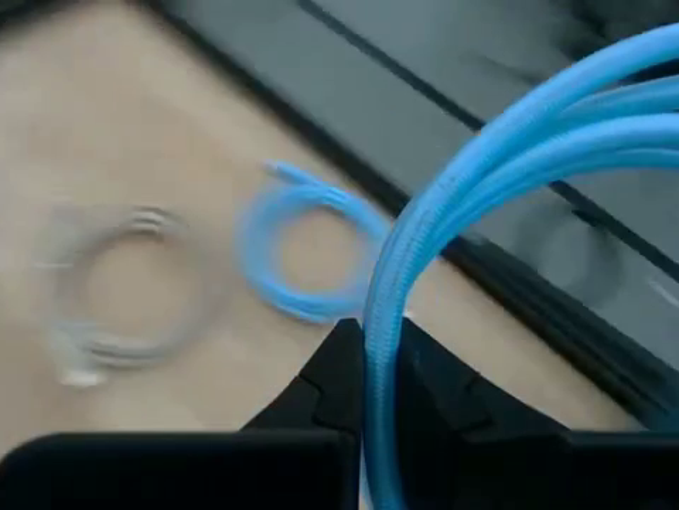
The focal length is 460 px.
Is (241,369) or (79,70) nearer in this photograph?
(241,369)

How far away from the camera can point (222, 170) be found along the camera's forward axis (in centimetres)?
43.3

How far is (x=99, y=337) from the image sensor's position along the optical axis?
342 millimetres

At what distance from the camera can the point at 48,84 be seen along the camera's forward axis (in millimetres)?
434

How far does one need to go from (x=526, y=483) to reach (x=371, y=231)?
0.398 meters

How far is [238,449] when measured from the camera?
34 mm

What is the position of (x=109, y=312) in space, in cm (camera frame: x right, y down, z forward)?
(-18.1, 4.5, 35.2)

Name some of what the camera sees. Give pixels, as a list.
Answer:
- cable (535, 149)

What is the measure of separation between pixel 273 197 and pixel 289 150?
6.0cm

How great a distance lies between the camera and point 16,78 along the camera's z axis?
16.90 inches

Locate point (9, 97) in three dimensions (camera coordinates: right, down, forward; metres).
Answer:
(-0.313, -0.149, 0.418)

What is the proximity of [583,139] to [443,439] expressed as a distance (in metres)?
0.072

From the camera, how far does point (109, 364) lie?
0.336 meters

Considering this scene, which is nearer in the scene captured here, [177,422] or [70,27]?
[177,422]

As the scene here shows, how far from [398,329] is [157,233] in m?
0.346

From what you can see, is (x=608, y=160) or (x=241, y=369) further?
(x=241, y=369)

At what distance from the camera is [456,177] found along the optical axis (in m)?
0.092

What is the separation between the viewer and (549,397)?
401 mm
